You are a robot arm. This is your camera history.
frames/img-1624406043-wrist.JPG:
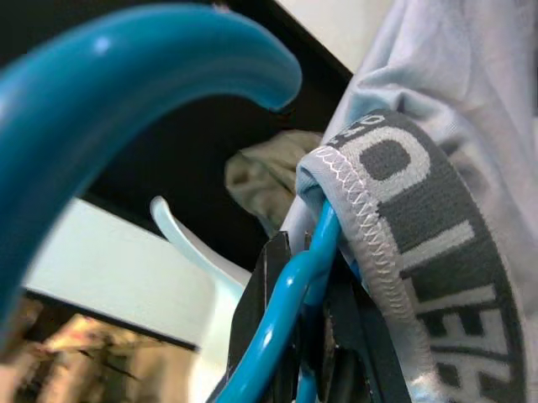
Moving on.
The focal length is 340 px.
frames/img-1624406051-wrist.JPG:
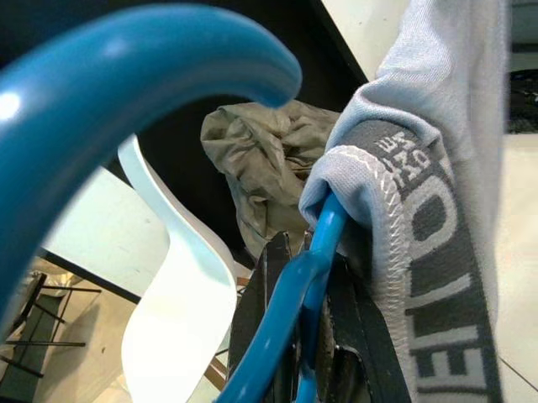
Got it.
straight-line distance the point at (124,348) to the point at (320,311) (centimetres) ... 102.7
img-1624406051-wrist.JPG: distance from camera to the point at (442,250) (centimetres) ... 8.9
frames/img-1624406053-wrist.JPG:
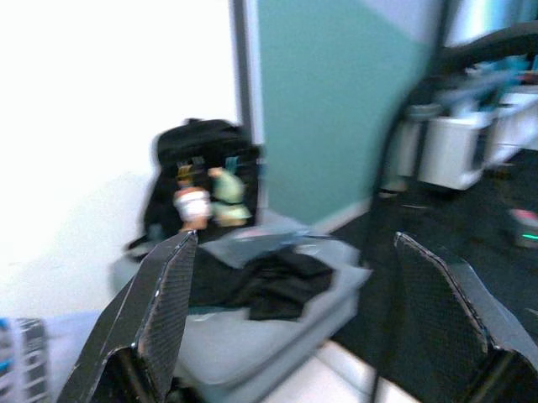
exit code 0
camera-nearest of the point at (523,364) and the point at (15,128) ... point at (523,364)
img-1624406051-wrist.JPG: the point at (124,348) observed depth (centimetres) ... 92.6
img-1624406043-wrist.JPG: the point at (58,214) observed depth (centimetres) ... 6.0
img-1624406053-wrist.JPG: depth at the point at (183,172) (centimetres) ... 90.3
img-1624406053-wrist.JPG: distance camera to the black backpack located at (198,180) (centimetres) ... 91.0
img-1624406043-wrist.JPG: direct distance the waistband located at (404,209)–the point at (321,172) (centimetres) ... 2.2
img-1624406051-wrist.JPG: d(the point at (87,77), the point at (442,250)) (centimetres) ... 8.8
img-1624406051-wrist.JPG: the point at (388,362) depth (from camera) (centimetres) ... 6.4
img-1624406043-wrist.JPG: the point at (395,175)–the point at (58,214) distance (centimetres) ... 7.5
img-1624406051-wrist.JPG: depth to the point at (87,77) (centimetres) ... 4.7
